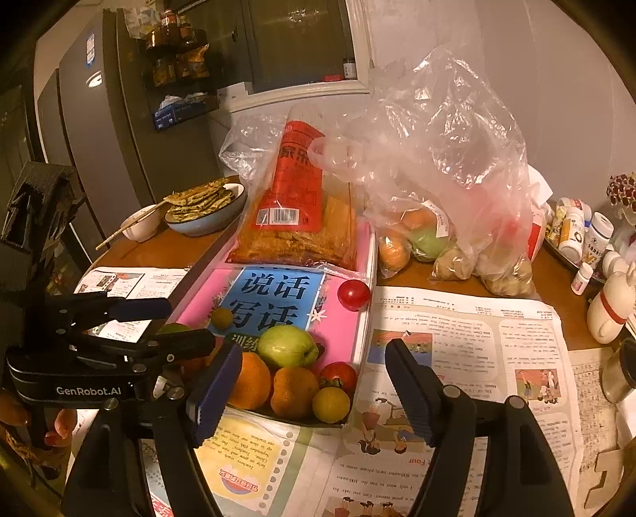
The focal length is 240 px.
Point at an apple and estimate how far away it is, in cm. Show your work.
Position in the image: (283, 345)
Endpoints: (256, 347), (316, 345)
Apparent size = sqrt((316 - 256)^2 + (347 - 345)^2) = 60 px
Actual size: about 5.0 cm
Distance = focal length * actual size / apparent size = 240 * 5.0 / 60 = 20.0 cm
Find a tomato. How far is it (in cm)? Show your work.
Position in the image: (354, 293)
Endpoints: (345, 280), (362, 308)
Apparent size = sqrt((362 - 345)^2 + (308 - 280)^2) = 33 px
Actual size: about 3.1 cm
Distance = focal length * actual size / apparent size = 240 * 3.1 / 33 = 22.5 cm
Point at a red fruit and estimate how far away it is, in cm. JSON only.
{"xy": [338, 374], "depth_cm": 16.6}
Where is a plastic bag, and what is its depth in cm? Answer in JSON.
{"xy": [299, 219], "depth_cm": 28.3}
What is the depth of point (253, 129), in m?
0.436
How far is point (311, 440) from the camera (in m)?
0.162
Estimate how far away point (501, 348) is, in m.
0.191
